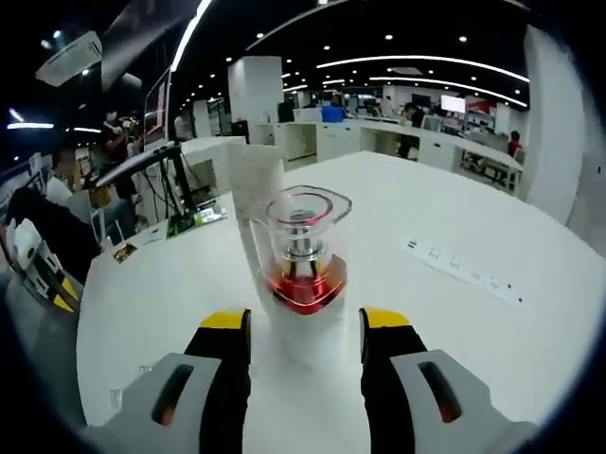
| pixel (359, 247)-to-pixel (207, 120) depth gap (cm) | 417.5 |
| dist pixel (207, 120) to pixel (466, 285) (cm) | 591.0 |
| depth of pixel (174, 320) (cm) | 19.9 |
